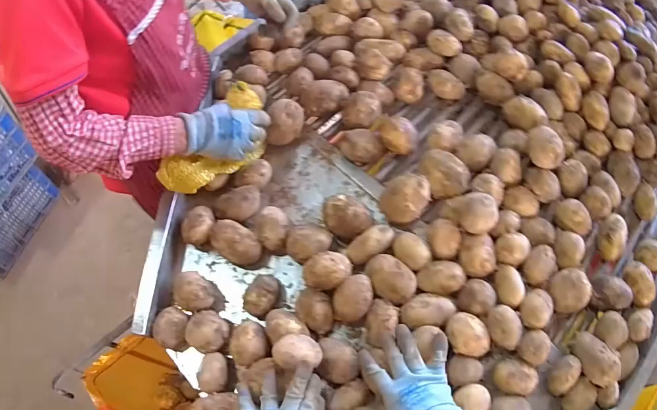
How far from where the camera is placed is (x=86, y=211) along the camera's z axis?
4.985 feet

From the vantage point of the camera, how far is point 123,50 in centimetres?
46.2

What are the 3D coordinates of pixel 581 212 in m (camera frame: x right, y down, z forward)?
(0.416, 0.008, 0.568)

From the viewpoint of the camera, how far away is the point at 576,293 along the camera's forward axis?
1.692 feet

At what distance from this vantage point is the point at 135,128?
1.673 ft

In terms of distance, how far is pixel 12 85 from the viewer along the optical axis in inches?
13.50

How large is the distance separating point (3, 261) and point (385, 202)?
1733 mm

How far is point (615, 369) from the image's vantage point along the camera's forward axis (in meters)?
0.439

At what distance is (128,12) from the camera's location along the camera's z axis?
0.431m

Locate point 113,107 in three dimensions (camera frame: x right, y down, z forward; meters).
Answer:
(-0.315, -0.149, 0.525)

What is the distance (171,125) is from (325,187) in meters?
0.273

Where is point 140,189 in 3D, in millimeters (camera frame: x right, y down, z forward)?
(-355, -31, 709)

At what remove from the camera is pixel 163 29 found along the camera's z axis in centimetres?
50.4

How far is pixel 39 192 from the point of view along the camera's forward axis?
57.65 inches

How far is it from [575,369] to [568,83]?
50.4 cm

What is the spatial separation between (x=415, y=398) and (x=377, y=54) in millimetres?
574
